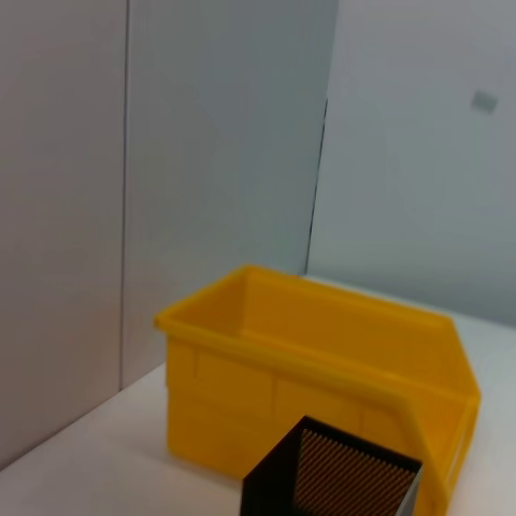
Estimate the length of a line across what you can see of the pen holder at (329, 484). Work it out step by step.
Real size: about 9.0 cm
Edge pixels: (256, 466), (421, 466)
Size in pixels = 421 - 256 = 165 px
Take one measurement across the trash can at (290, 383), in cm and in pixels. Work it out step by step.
Real size: about 24.4 cm
Edge pixels: (166, 354), (474, 426)
Size in pixels = sqrt((474 - 166)^2 + (426 - 354)^2) = 316 px
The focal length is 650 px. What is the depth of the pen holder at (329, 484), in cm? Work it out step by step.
Distance = focal length * real size / size in pixels = 650 * 9.0 / 165 = 35.5 cm
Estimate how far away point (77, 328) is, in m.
0.516
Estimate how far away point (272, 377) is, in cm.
43.5
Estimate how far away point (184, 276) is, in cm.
63.7
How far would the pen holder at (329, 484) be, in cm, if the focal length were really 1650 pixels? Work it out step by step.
Distance = focal length * real size / size in pixels = 1650 * 9.0 / 165 = 90.0 cm
